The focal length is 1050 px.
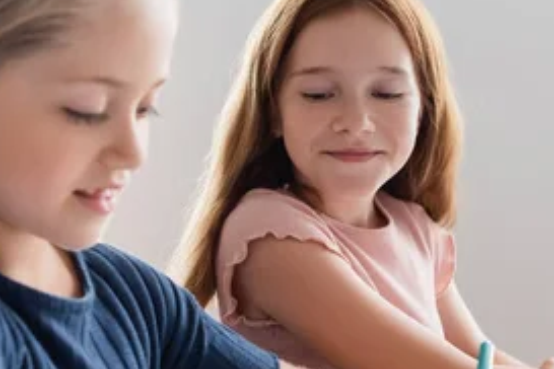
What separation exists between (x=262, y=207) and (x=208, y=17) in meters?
0.86

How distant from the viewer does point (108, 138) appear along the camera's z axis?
0.62 meters

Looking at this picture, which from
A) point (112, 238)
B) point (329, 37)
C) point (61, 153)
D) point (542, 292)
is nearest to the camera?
point (61, 153)

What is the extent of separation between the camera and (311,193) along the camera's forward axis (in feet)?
4.06

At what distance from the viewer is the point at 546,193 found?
60.1 inches

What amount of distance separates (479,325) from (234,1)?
72cm

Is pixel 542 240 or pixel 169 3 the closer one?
pixel 169 3

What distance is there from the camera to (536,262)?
60.1 inches

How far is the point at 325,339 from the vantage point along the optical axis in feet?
3.28

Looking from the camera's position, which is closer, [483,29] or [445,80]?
[445,80]

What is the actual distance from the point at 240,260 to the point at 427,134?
358mm

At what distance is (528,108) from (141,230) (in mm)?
749

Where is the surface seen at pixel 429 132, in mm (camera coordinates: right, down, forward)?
(189, -64, 1309)

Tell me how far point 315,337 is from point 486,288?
2.01 feet

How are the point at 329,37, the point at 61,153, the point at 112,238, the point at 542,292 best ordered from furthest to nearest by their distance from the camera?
the point at 112,238
the point at 542,292
the point at 329,37
the point at 61,153

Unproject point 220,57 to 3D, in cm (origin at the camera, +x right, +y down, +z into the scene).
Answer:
(-10, -22, 185)

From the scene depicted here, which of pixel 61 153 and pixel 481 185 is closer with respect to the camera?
pixel 61 153

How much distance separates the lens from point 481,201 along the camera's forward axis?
1571 millimetres

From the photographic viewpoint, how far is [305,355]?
1073 mm

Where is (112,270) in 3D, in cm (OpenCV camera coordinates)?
(-13, 7, 79)

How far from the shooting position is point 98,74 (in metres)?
0.61

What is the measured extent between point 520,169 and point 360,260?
469 mm

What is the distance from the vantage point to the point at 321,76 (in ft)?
3.85
